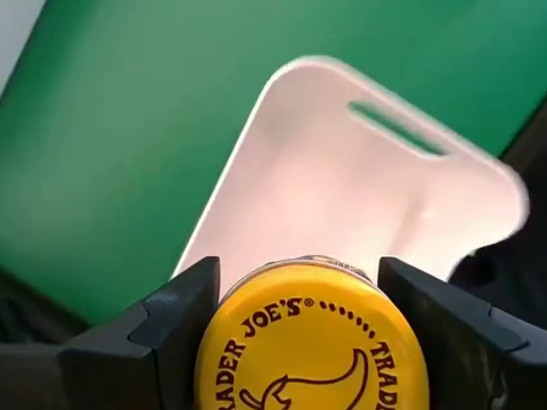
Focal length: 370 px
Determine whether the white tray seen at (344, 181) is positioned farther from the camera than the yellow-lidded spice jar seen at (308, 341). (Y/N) Y.
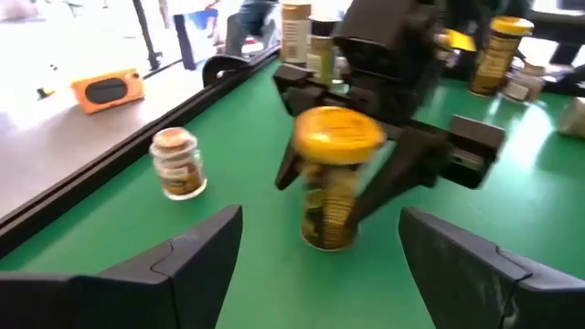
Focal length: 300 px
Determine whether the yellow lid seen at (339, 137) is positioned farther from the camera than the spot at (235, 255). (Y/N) Y.
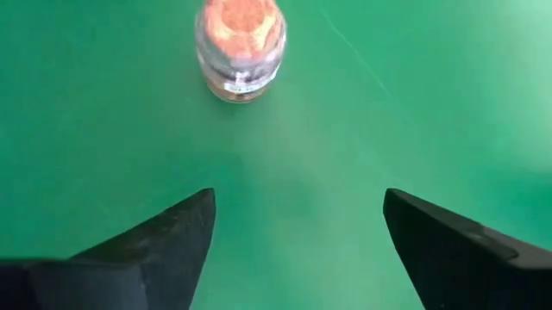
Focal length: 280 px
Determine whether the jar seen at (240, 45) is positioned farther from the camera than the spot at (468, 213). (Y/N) N.
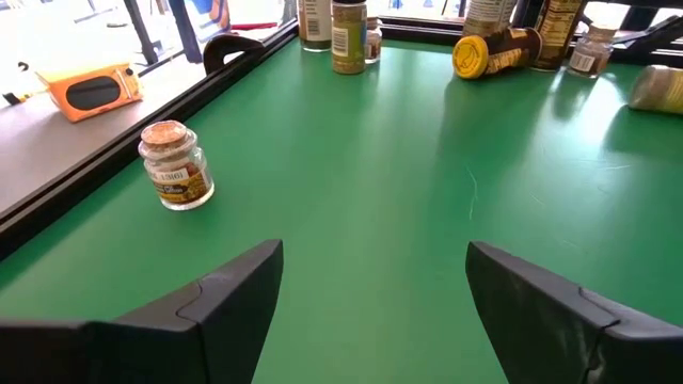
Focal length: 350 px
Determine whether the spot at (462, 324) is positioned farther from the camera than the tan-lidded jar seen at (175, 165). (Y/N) N.
